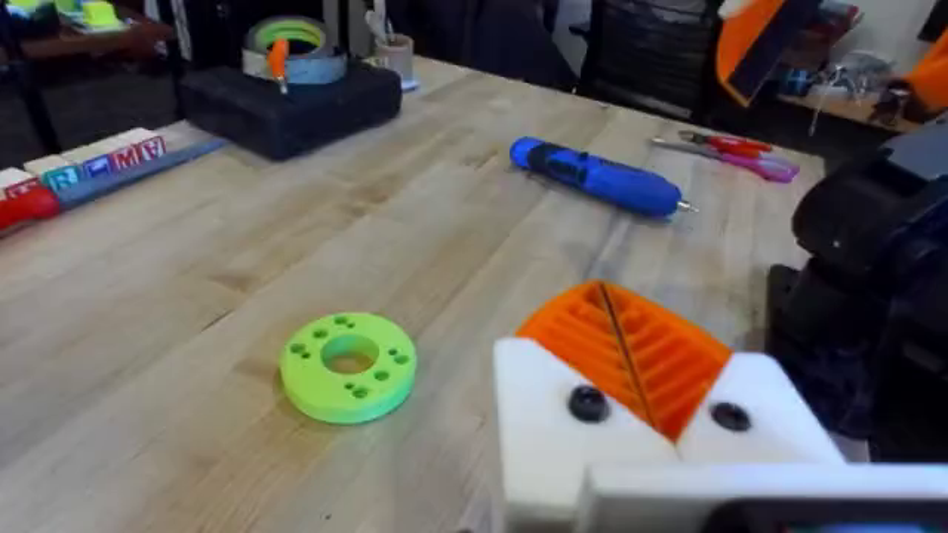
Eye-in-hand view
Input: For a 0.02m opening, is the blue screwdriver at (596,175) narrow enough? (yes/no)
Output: no
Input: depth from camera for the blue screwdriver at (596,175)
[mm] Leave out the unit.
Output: 605
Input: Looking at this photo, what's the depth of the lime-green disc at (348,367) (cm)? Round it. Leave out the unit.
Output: 37
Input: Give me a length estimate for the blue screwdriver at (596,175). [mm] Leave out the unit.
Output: 207
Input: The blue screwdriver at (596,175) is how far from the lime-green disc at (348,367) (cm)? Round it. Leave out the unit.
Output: 37
